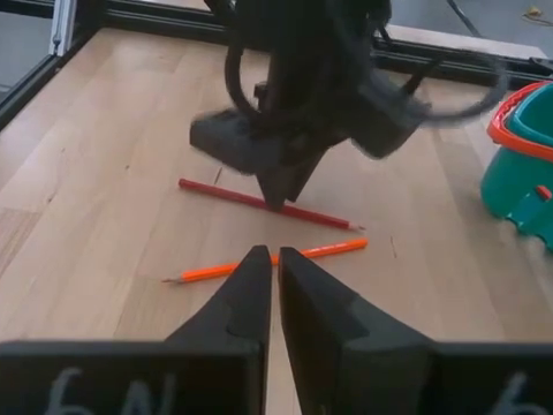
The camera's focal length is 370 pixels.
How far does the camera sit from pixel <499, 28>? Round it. 131 inches
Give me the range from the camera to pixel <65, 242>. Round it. 11 inches
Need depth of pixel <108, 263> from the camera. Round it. 11 inches
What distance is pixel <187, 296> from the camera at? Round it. 11 inches
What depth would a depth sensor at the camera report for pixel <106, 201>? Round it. 13 inches
